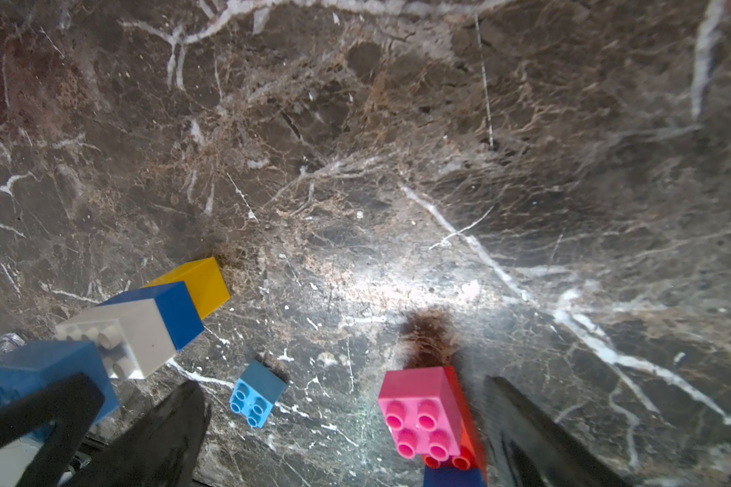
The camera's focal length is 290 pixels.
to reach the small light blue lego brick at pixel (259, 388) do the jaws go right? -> No.
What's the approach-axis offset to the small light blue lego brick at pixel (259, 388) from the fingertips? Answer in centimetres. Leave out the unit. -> 8.0
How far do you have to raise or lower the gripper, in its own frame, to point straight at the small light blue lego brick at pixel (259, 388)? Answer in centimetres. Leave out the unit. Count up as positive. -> -10.6
